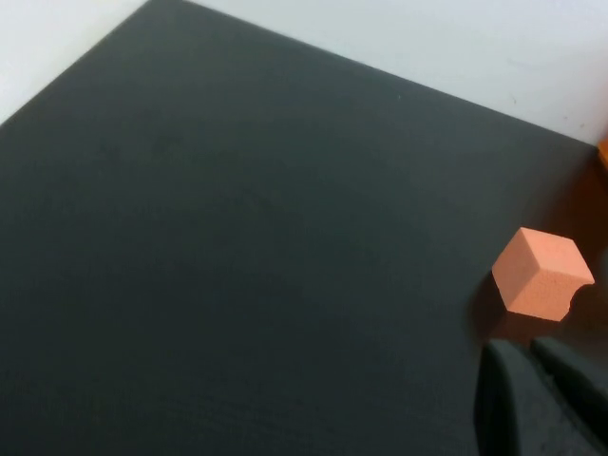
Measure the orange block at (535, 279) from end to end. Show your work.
True size ≈ 5.9 cm
Endpoints: (508, 312), (570, 239)
Size in pixels = √((570 − 508)² + (312 − 239)²) = 96 px
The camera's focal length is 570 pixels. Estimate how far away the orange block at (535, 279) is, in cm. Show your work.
Depth = focal length × true size / size in pixels = 570 × 5.9 / 96 = 35.0 cm
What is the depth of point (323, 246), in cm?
33.4
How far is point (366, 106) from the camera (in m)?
0.496
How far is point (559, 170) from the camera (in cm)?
51.7
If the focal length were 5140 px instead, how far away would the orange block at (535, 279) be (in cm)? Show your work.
Depth = focal length × true size / size in pixels = 5140 × 5.9 / 96 = 315.9 cm
